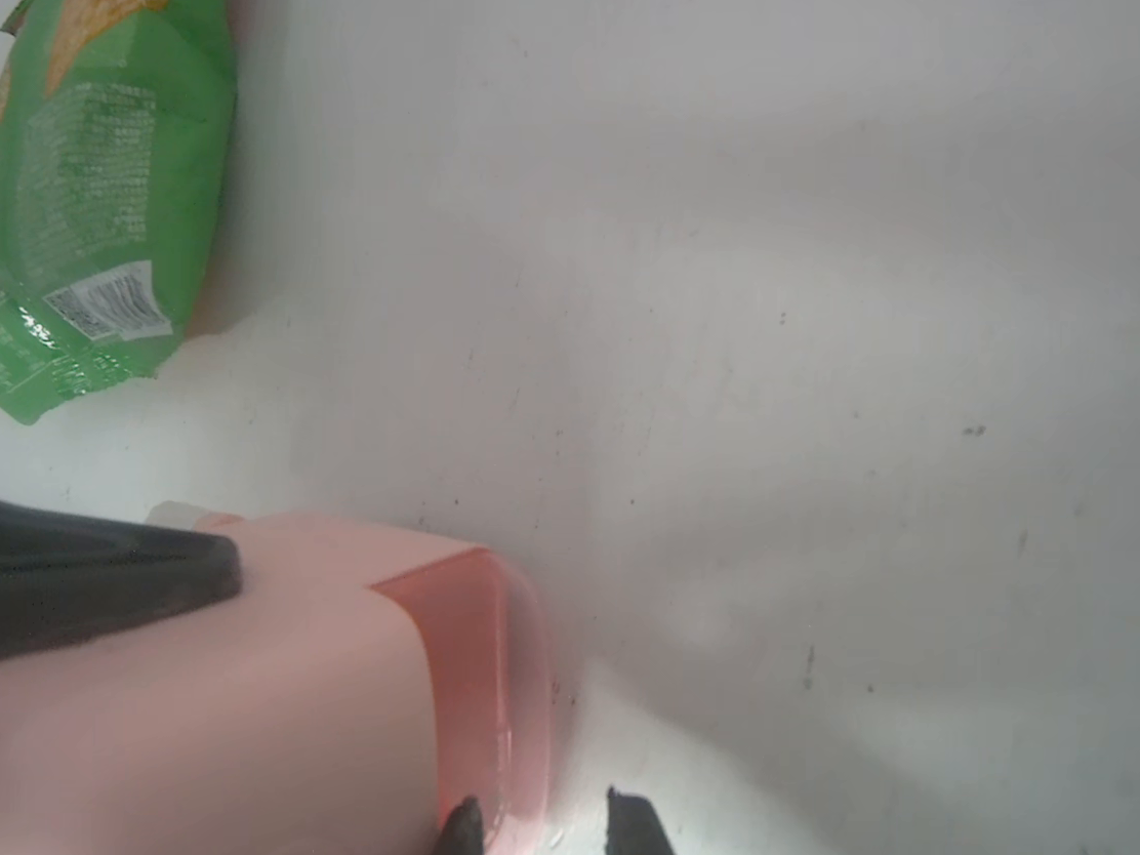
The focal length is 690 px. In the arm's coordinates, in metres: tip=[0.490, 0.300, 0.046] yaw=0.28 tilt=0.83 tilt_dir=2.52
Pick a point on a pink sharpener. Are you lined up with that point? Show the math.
Pink sharpener: pixel (162, 806)
Going straight down, the gripper lands at: (619, 772)
Offset right in the picture ≈ -0.016 m
Offset up in the picture ≈ 0.012 m, ignoring height (the point only appears below the landing spot because of the viewpoint)
Picture right, in the arm's axes = (cos(yaw), sin(yaw)) = (cos(0.28), sin(0.28)) = (0.961, 0.276)
Picture up, in the arm's axes = (-sin(yaw), cos(yaw)) = (-0.276, 0.961)
Move = offset right × picture right + offset up × picture up = -0.016 × (0.961, 0.276) + 0.012 × (-0.276, 0.961) = (-0.019, 0.007) m
Target = tip + move = (0.490, 0.300) + (-0.019, 0.007) = (0.471, 0.307) m
Length of the move = √((-0.019)² + 0.007²) = 0.02025 m
Lined up (within 0.02 m)? 0.02025 ≥ 0.02, so no
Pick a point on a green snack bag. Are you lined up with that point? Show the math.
Green snack bag: pixel (100, 152)
Going straight down, the gripper lands at: (619, 772)
Offset right in the picture ≈ -0.122 m
Offset up in the picture ≈ 0.129 m
Picture right, in the arm's axes = (cos(yaw), sin(yaw)) = (cos(0.28), sin(0.28)) = (0.961, 0.276)
Picture up, in the arm's axes = (-sin(yaw), cos(yaw)) = (-0.276, 0.961)
Move = offset right × picture right + offset up × picture up = -0.122 × (0.961, 0.276) + 0.129 × (-0.276, 0.961) = (-0.153, 0.090) m
Target = tip + move = (0.490, 0.300) + (-0.153, 0.090) = (0.337, 0.390) m
Length of the move = √((-0.153)² + 0.090²) = 0.178 m
Lined up (within 0.02 m)? 0.178 ≥ 0.02, so no
